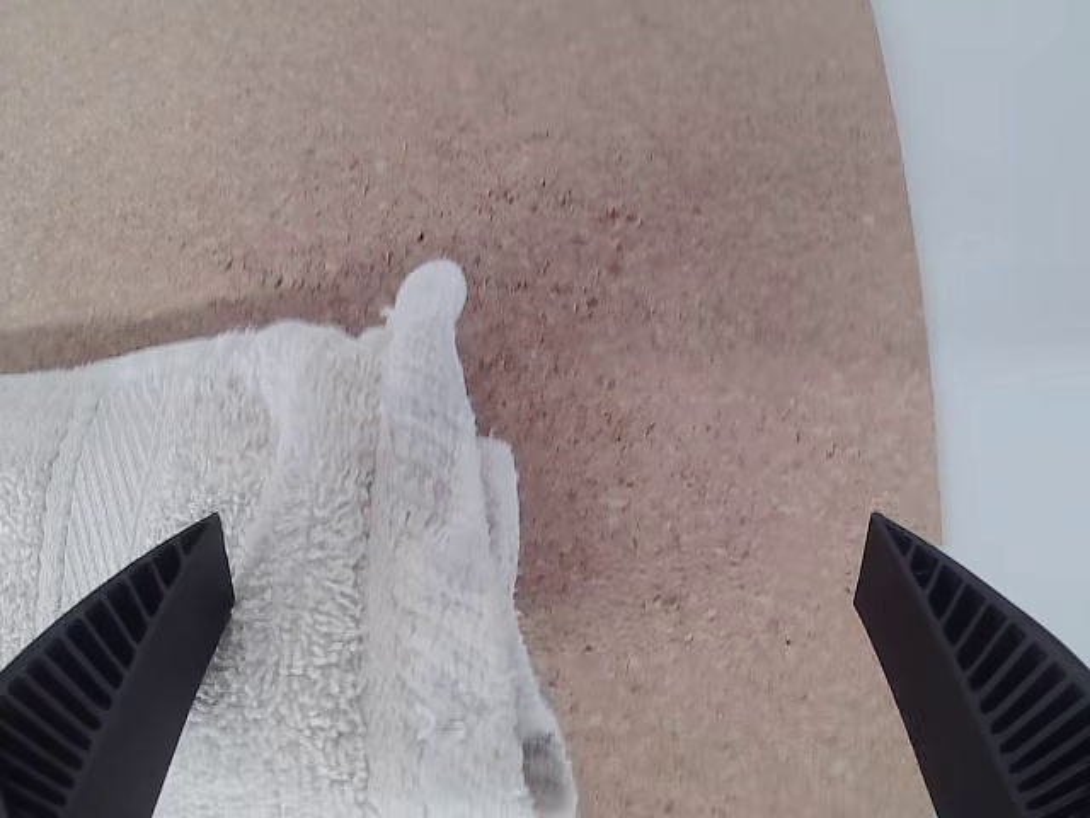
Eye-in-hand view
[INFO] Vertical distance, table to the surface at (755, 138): 0.0 centimeters
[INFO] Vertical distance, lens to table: 16.1 centimeters
